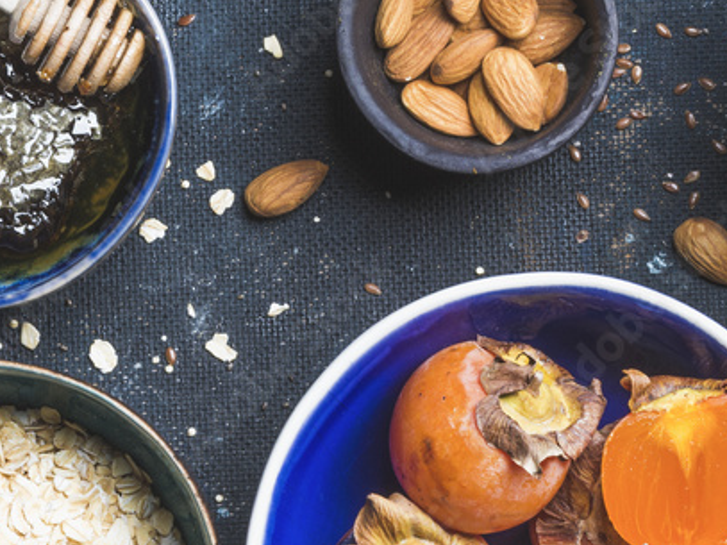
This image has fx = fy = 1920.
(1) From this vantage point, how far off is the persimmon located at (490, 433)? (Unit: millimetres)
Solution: around 514 millimetres
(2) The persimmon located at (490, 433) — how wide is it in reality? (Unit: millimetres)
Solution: around 59 millimetres
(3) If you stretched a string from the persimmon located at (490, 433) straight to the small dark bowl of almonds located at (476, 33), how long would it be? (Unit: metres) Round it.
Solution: around 0.13 metres
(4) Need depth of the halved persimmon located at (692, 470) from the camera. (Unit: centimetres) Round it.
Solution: around 51 centimetres
